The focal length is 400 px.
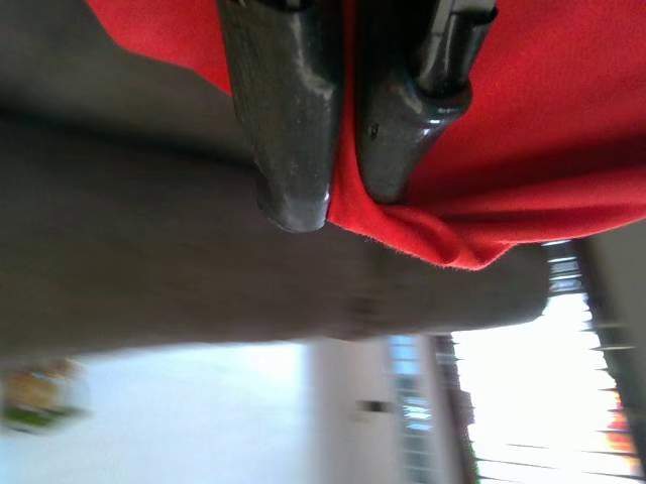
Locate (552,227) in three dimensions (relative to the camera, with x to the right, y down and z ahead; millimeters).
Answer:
(55, -3, 96)

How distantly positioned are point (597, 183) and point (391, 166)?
0.064 meters

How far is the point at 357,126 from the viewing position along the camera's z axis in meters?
0.065

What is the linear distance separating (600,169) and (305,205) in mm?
78

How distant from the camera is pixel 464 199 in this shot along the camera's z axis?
0.099m

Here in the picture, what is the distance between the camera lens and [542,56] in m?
0.085

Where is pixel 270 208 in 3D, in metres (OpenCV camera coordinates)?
(-0.011, -0.006, 0.081)

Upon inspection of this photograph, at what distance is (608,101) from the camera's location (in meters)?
0.094

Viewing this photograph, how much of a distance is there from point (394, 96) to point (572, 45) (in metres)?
0.054

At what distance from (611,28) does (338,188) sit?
0.218 feet

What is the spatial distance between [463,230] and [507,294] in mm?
855

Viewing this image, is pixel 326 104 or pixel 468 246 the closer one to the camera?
pixel 326 104

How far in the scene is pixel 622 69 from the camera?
8.9cm

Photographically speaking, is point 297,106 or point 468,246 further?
point 468,246

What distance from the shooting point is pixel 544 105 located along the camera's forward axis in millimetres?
92

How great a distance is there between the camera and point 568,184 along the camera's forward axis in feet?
0.324

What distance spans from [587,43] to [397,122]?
0.056 meters

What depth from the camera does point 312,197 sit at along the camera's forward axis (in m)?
0.072

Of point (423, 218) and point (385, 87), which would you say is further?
point (423, 218)

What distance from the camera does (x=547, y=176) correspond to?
0.329ft

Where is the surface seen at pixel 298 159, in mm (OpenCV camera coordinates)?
(-4, -13, 63)
